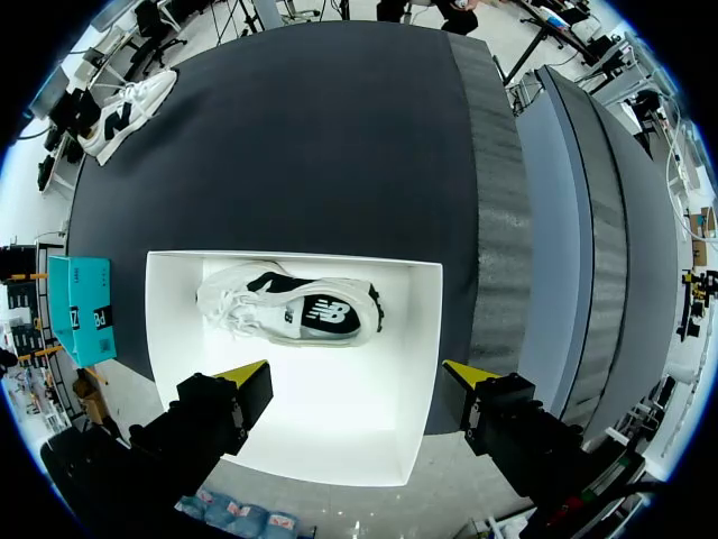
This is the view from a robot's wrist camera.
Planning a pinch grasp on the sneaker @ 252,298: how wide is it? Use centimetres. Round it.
9 centimetres

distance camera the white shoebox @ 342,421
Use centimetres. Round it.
It's roughly 37 centimetres from the lens.

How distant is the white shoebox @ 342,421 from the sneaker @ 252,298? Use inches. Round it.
About 11 inches.

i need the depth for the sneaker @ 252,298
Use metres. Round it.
Somewhere near 0.29 metres.

